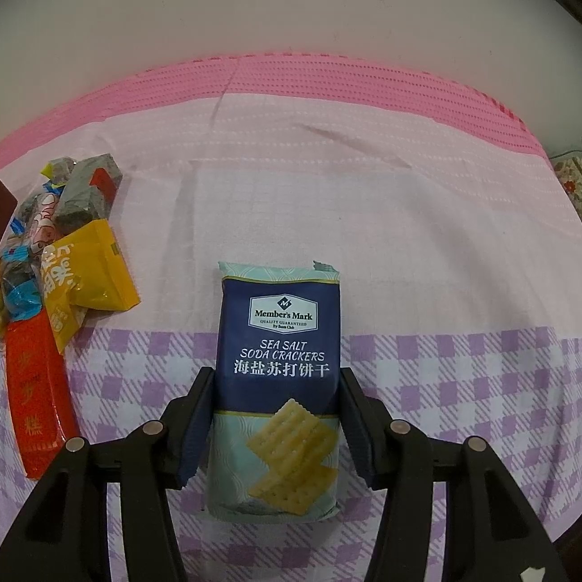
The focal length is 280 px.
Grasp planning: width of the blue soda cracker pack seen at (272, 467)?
Best guess: 48 millimeters.
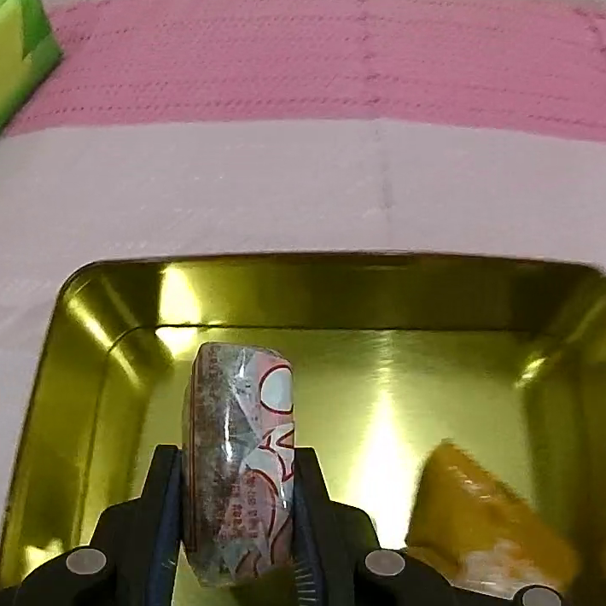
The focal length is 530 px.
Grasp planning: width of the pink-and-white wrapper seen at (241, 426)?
Best guess: 22 millimeters.
